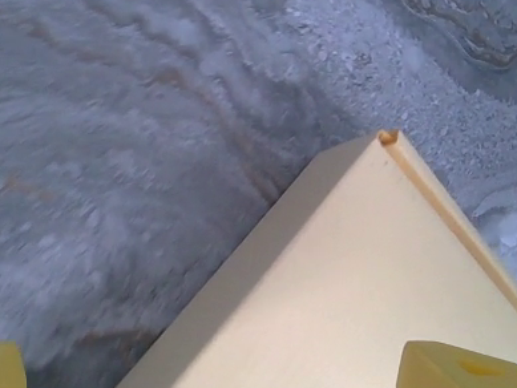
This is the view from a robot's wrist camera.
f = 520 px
Prompt: The box at (343, 307) sits on which side of the fingers, left or right?
Response: Right.

Prompt: how far do I still have to push forward to be even with the box at (343, 307)
[m]
Response: 0.049 meters.

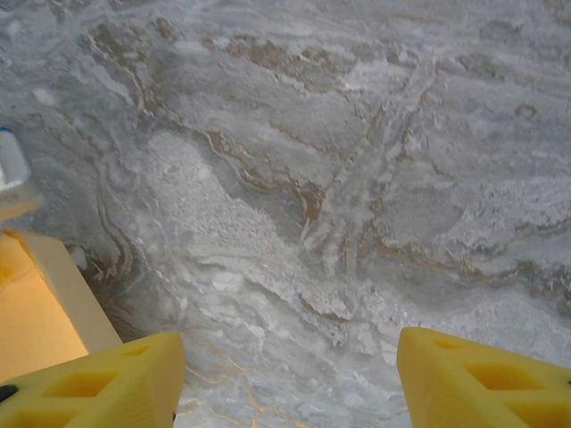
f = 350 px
Prompt: The box at (40, 325) sits on which side of the fingers, left or right?
Response: Left.

Prompt: how far do I still have to push forward to be even with the box at (40, 325)
[m]
Response: 0.131 meters.

